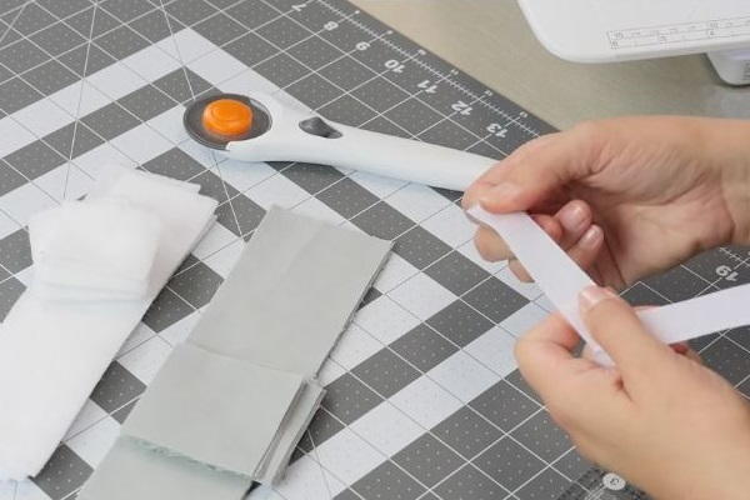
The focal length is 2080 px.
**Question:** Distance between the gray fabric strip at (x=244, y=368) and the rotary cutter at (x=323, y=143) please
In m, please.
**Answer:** approximately 0.159 meters

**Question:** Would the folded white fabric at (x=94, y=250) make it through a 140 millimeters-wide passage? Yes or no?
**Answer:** yes

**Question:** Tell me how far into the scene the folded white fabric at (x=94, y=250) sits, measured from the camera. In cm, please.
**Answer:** approximately 101.7 centimeters

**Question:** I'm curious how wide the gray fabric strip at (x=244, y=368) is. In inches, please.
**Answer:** approximately 2.7 inches

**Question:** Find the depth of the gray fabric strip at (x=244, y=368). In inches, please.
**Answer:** approximately 38.8 inches

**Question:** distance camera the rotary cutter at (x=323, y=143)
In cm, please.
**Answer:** approximately 109.3 centimeters

